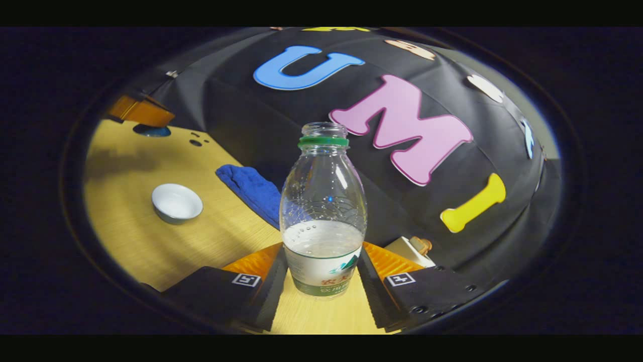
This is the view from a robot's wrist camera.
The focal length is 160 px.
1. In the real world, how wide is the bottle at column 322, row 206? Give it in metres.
approx. 0.062 m
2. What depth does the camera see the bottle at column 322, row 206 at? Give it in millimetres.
approx. 101 mm
